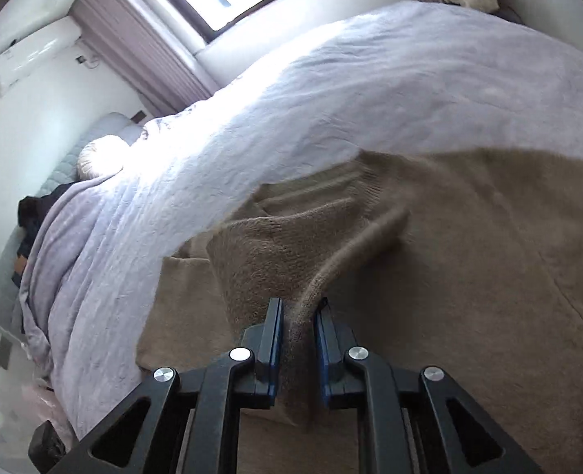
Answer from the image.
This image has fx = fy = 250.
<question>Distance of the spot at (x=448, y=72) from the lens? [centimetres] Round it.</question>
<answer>Around 21 centimetres</answer>
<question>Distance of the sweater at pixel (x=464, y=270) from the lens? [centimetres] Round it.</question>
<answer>Around 11 centimetres</answer>
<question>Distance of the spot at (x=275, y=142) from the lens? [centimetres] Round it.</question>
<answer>Around 32 centimetres</answer>
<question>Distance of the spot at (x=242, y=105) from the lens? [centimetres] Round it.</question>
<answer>Around 59 centimetres</answer>
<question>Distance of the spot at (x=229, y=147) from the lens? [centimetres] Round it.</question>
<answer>Around 44 centimetres</answer>
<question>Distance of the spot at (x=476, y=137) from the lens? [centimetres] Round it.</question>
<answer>Around 15 centimetres</answer>
